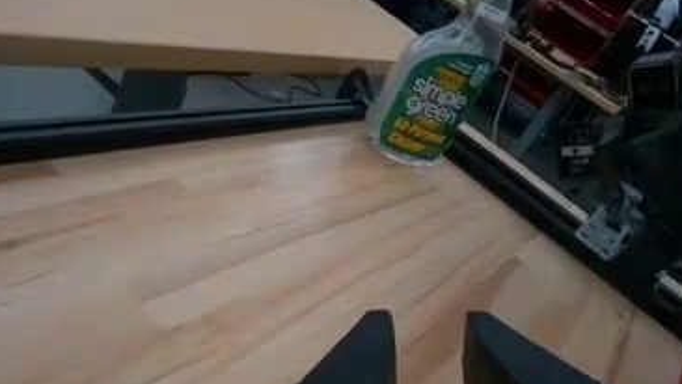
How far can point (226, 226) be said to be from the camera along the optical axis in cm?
44.8

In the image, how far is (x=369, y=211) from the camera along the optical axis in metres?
0.564

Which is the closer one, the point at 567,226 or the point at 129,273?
the point at 129,273

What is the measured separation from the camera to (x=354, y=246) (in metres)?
0.503

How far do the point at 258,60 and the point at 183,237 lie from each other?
11.38 inches

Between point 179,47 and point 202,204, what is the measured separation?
0.604 ft

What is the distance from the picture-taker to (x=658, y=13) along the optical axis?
2646 mm

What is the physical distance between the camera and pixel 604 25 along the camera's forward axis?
123.45 inches

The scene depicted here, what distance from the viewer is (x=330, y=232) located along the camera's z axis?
506 mm

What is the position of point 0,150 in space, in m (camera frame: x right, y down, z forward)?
(-0.218, -0.026, 0.406)

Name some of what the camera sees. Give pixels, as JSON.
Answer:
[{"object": "clear spray bottle", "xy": [429, 84]}]

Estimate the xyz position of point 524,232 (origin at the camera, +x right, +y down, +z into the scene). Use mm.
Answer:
(218, 48, 700)

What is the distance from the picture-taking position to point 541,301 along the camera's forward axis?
1.890ft

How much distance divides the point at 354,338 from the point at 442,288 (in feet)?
1.420

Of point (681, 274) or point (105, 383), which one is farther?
point (681, 274)

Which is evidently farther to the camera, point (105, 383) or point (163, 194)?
point (163, 194)

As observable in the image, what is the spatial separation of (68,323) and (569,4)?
133.81 inches

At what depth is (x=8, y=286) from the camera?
32.8 cm
